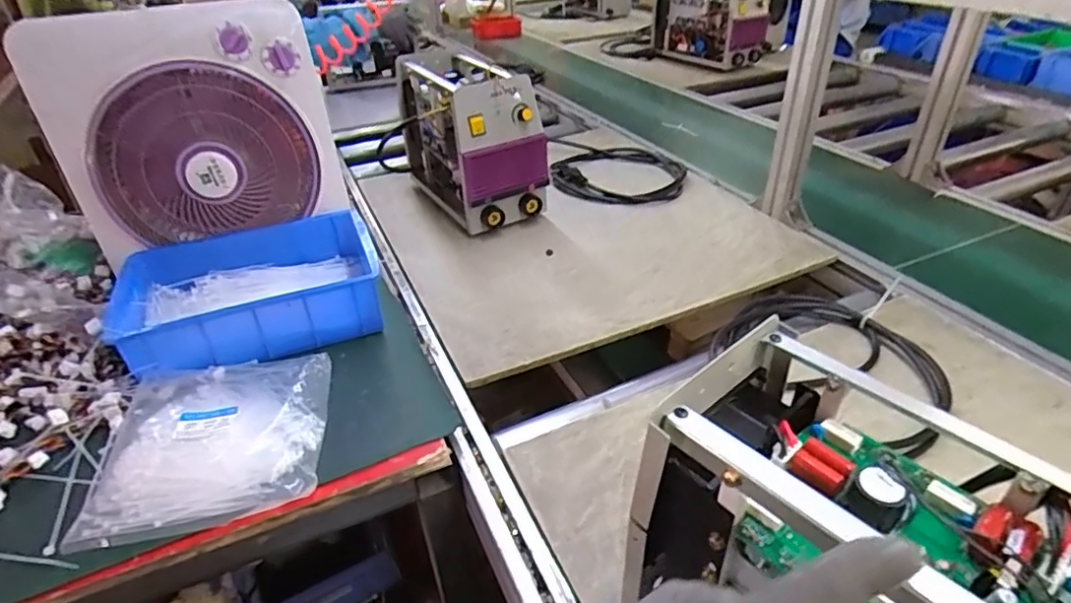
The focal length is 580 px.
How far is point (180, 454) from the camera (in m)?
0.569
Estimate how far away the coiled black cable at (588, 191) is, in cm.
117.8
